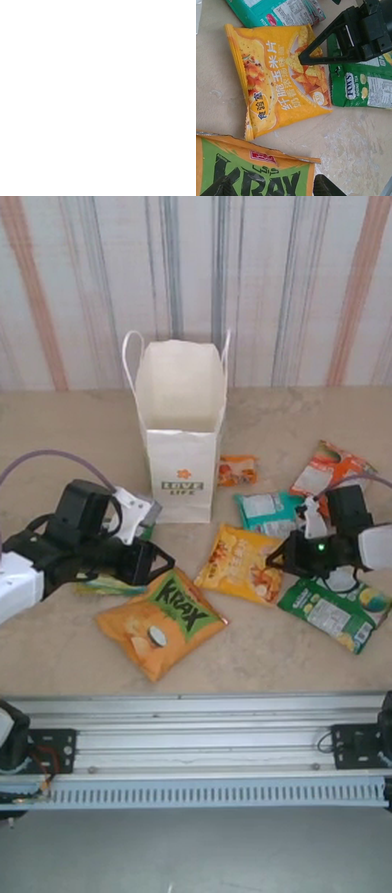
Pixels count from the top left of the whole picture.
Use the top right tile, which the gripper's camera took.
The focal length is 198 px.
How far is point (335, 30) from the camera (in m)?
0.250
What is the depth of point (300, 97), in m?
0.262
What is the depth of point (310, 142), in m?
0.271
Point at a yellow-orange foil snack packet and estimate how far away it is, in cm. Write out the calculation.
Pixel: (276, 82)
Endpoints: (272, 26), (290, 124)
Size in pixels = sqrt((290 - 272)**2 + (124 - 26)**2) = 100 px
True size ~ 12.7 cm
Distance = focal length * true size / size in pixels = 198 * 12.7 / 100 = 25.1 cm
